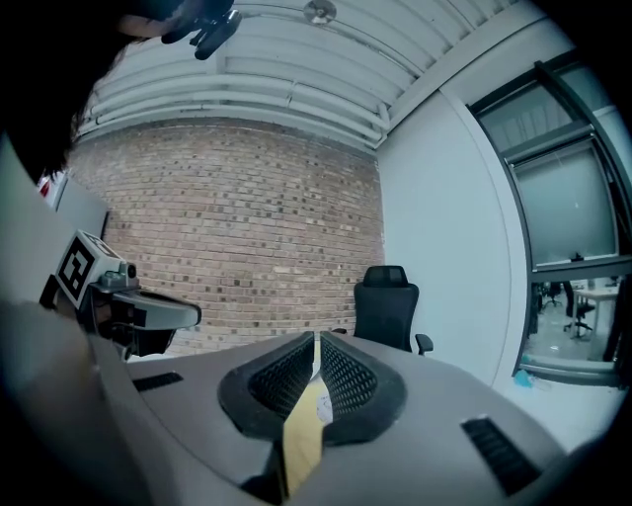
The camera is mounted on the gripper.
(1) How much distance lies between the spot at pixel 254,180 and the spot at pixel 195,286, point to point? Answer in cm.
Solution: 92.3 centimetres
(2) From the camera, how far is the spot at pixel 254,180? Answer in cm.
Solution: 107.9 centimetres
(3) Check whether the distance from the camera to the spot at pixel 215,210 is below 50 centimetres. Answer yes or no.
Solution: No
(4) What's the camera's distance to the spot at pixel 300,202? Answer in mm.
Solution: 1196 millimetres
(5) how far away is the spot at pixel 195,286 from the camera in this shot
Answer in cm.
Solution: 86.9 centimetres
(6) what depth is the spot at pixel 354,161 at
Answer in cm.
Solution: 145.8 centimetres
